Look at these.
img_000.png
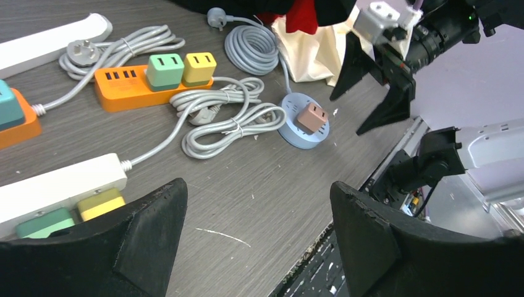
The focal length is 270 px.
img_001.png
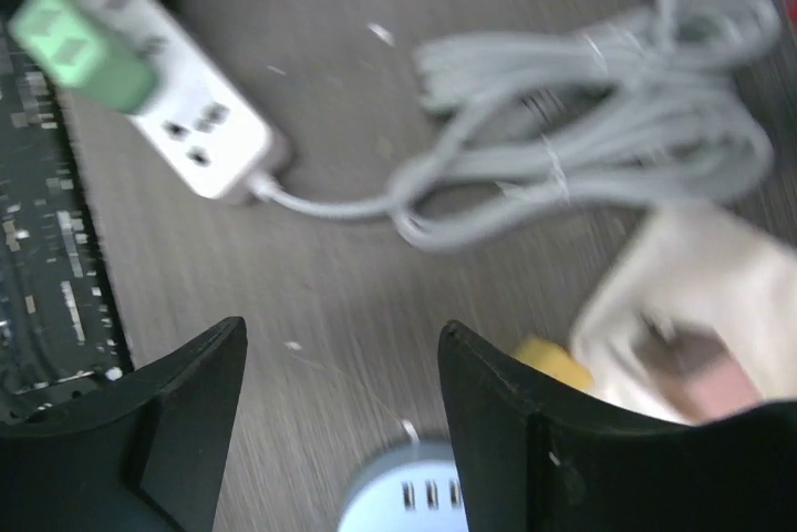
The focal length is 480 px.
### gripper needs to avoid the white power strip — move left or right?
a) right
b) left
a

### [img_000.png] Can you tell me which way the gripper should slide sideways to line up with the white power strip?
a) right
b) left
b

